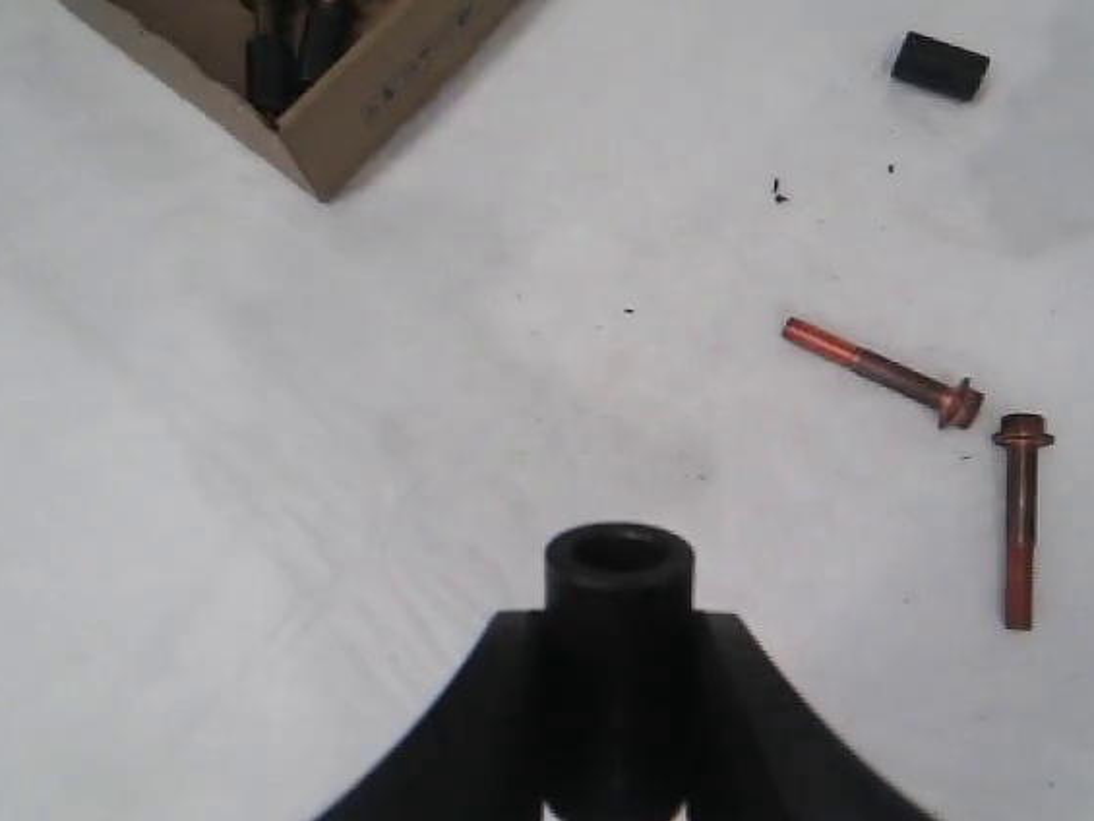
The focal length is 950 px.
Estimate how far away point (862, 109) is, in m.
0.381
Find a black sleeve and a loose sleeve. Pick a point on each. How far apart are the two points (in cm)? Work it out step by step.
Black sleeve: at (622, 727), depth ≈ 10.6 cm
Loose sleeve: at (938, 64), depth ≈ 37.1 cm
Gap across the image ≈ 21.2 cm
Depth gap = 37.1 − 10.6 = 26.5 cm
Straight-line distance = √(gap across the image² + depth gap²) = √(21.2² + 26.5²) = 33.9 cm
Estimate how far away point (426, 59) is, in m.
0.363
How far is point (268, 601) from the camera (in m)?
0.330
